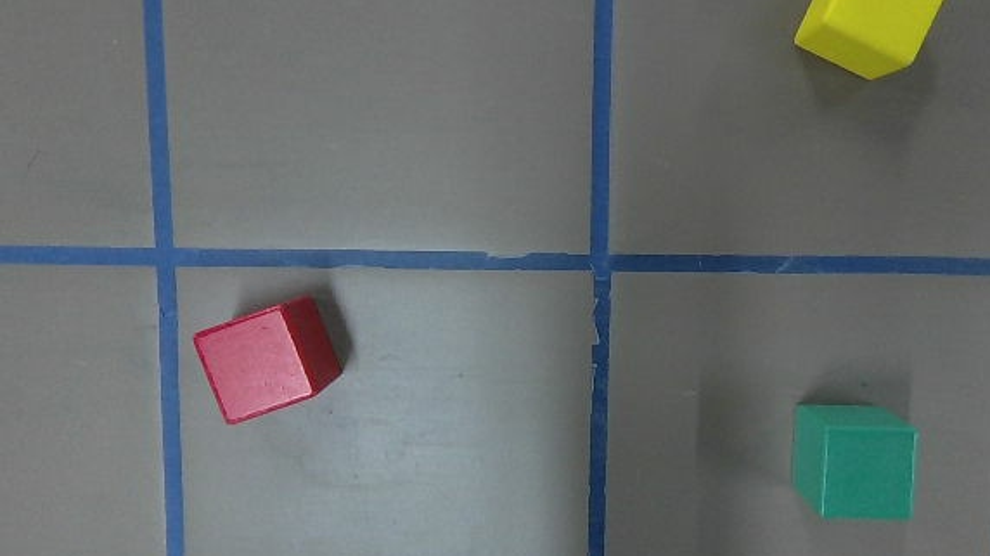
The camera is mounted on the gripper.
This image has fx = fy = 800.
### For a 10cm opening, is the red block @ (270, 359) narrow enough? Answer yes or no.
yes

### Quick one: is the green block @ (852, 451) under 8.3cm wide? Answer yes or no.
yes

### From this vantage point, how far off is the green block @ (852, 451) (centimetres)? Leave out the unit.
41.3

